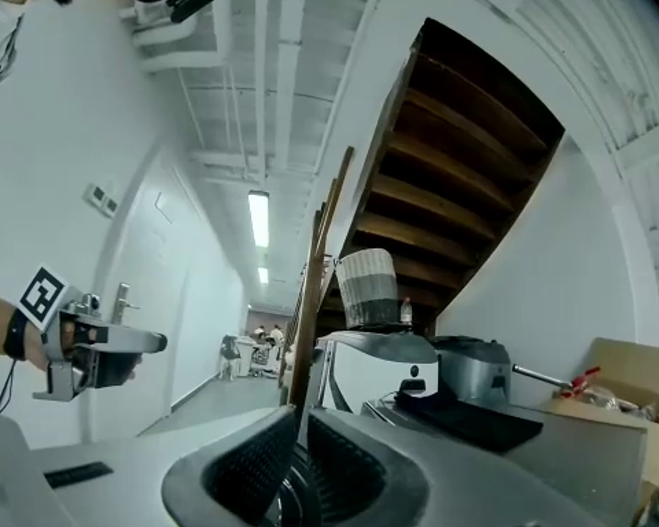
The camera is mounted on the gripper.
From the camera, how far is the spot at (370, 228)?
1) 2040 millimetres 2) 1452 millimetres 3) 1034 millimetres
2)
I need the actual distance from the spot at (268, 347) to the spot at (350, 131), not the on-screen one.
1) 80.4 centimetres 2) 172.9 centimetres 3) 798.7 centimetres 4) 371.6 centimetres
4)
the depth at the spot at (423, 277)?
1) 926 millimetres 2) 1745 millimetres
2)
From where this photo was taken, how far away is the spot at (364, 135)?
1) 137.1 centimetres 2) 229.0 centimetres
1)
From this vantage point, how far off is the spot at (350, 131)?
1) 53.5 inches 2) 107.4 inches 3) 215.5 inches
1)
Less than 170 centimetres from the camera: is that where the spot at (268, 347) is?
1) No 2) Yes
1)
